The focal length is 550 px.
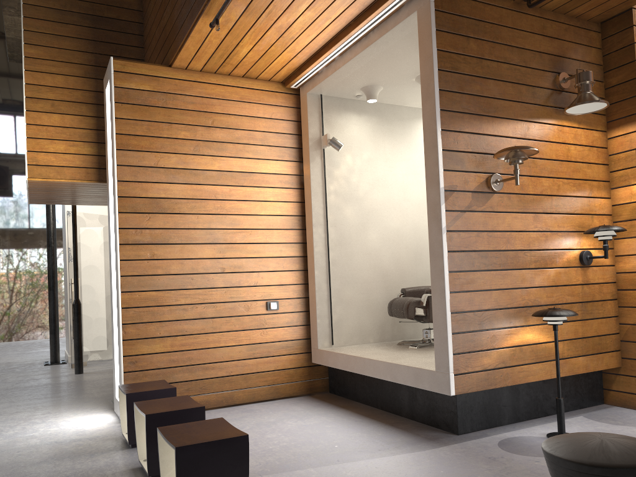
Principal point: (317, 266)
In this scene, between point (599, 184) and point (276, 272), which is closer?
point (599, 184)

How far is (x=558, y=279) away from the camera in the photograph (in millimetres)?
4058

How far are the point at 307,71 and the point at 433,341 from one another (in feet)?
8.92

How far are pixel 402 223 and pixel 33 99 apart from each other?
3887mm

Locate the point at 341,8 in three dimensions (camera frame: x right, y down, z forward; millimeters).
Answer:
(173, -1861, 3973)

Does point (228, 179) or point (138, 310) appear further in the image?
point (228, 179)

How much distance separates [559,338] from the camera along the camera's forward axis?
159 inches

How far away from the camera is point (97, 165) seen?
223 inches

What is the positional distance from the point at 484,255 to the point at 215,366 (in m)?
2.56

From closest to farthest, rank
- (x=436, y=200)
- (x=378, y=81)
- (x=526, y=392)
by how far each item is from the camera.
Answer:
(x=436, y=200)
(x=526, y=392)
(x=378, y=81)

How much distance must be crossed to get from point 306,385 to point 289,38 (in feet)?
10.3

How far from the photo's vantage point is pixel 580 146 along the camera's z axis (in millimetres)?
4241

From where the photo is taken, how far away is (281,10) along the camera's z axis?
396cm

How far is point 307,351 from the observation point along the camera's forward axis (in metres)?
5.36

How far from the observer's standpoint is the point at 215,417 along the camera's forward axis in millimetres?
4642

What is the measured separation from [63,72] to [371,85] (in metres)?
3.12

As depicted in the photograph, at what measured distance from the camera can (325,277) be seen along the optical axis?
5.29m

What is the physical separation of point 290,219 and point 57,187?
2557mm

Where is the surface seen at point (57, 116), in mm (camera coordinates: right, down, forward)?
(-2618, -1502, 5527)

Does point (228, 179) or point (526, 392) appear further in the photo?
point (228, 179)

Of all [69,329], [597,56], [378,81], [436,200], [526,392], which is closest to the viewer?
[436,200]

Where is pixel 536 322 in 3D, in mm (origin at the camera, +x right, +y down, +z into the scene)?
(1566, 405, 3935)

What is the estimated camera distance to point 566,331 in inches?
160
